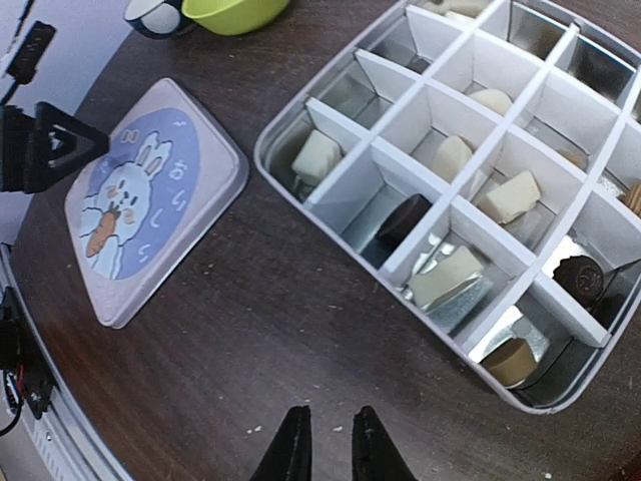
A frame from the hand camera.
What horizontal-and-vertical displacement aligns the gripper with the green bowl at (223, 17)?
left 8.8 cm, up 16.2 cm

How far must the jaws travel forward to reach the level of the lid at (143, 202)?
18.2 cm

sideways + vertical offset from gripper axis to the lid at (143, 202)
left 15.3 cm, up 1.2 cm

